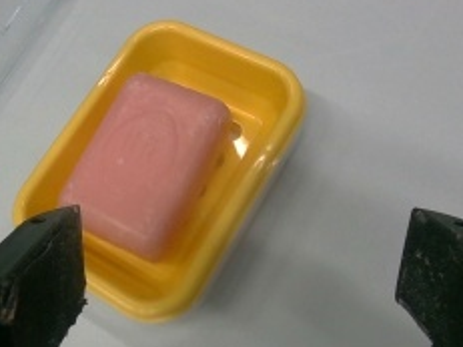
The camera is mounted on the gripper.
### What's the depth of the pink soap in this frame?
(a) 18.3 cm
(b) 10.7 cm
(a) 18.3 cm

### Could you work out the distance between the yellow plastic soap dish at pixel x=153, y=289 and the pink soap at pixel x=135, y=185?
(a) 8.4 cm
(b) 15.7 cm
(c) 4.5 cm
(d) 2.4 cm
(c) 4.5 cm

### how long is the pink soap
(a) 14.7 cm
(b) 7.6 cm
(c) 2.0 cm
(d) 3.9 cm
(b) 7.6 cm

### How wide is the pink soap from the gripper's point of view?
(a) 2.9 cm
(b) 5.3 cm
(b) 5.3 cm

